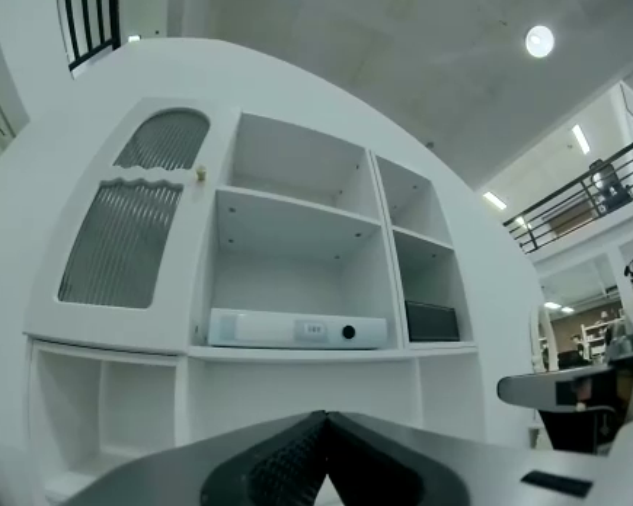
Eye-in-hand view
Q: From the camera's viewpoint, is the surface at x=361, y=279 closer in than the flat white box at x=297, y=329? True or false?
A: false
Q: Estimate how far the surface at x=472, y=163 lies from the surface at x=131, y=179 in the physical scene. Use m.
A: I'd say 5.354m.
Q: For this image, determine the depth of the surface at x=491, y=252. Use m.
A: Depth: 1.295m.
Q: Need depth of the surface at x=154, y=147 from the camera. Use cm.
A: Somewhere near 43.0cm.
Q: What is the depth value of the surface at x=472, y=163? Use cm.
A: 397.9cm from the camera.
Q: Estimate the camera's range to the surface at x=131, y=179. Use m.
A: 0.363m or so.
